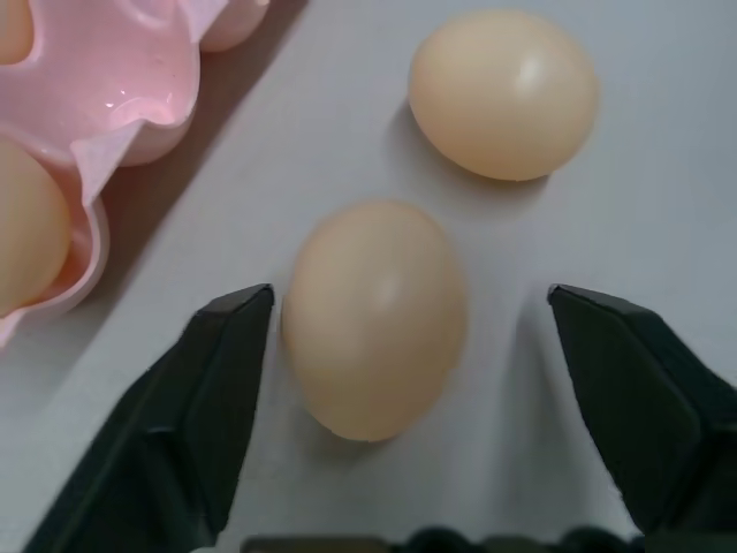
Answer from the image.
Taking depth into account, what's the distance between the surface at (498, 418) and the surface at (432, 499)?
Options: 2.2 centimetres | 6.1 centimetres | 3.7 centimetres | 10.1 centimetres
2.2 centimetres
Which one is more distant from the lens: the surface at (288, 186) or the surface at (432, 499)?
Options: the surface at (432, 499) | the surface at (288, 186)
the surface at (288, 186)
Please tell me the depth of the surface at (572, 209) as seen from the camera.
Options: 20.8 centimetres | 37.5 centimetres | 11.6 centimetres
11.6 centimetres
